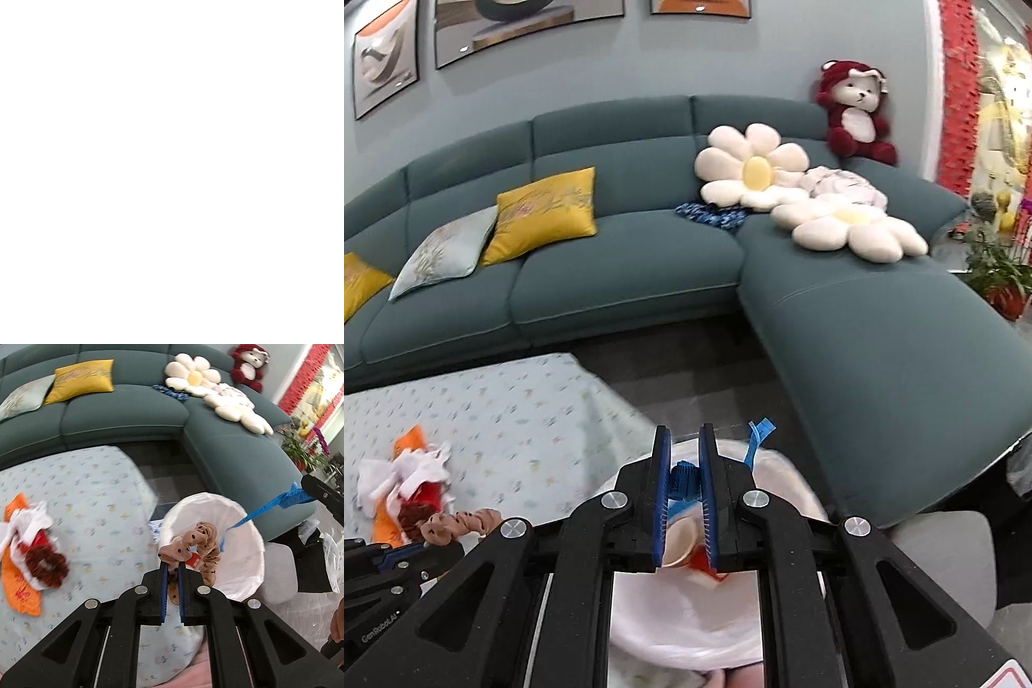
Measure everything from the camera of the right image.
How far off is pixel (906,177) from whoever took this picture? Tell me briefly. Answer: About 107.0 cm from the camera.
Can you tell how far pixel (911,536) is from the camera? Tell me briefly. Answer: The camera is 39.5 cm from pixel (911,536).
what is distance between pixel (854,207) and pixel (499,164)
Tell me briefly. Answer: They're about 145.5 cm apart.
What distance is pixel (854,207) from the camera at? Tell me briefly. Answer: Looks like 98.8 cm.
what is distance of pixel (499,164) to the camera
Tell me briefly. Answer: Somewhere near 111.6 cm.
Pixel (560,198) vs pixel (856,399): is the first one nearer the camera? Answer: Nope
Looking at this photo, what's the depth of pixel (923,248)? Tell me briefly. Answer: 76.2 cm, roughly.
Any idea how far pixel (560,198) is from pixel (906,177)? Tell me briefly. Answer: Best guess: 141.8 cm.
